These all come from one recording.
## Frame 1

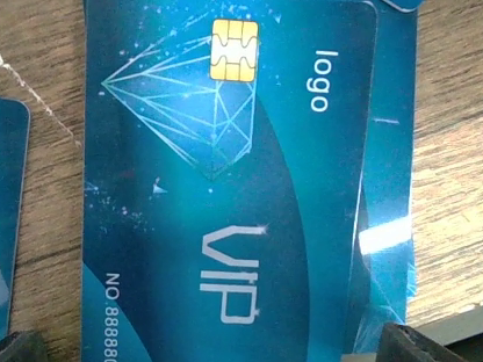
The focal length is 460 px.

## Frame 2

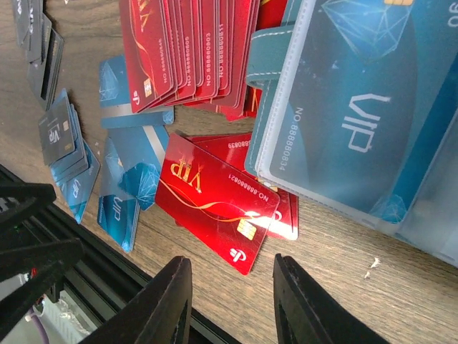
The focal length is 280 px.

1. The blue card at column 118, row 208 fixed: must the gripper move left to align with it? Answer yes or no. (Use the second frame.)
yes
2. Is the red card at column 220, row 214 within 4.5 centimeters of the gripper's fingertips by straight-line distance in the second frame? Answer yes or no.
no
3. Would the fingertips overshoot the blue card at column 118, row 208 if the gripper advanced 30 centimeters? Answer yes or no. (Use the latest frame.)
yes
